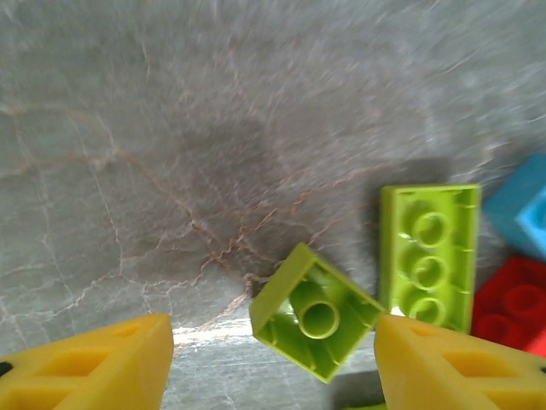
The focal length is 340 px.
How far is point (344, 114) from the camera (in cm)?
12.1
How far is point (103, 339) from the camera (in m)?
0.074
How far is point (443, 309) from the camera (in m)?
0.125
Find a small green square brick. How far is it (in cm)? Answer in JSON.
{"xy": [311, 315], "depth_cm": 11.5}
